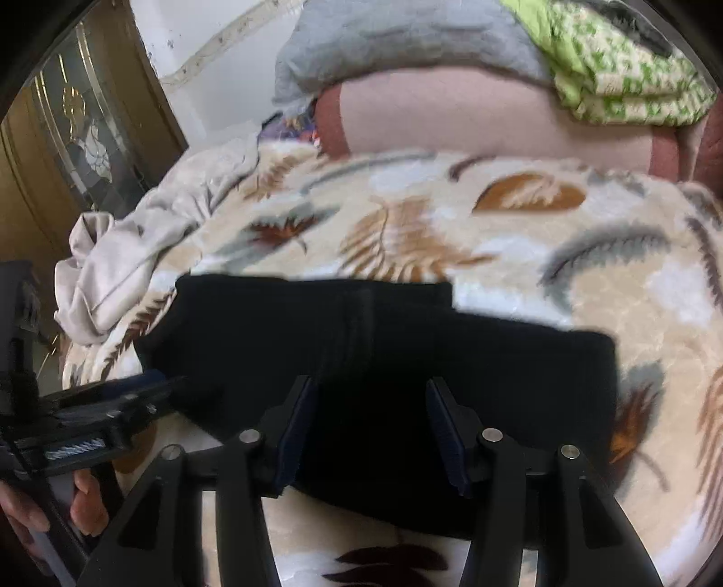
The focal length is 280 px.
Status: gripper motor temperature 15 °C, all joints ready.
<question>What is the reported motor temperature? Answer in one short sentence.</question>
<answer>The gripper motor temperature is 15 °C.</answer>
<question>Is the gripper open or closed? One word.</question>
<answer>Open</answer>
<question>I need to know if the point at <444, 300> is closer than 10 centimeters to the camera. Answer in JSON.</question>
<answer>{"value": false}</answer>
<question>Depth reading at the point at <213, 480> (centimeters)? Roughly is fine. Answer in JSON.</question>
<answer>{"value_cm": 6}</answer>
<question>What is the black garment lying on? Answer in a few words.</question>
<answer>A leaf-patterned blanket</answer>
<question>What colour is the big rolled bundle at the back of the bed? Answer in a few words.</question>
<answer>Pink with darker reddish ends</answer>
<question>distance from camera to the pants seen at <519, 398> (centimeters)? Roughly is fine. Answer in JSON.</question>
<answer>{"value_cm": 13}</answer>
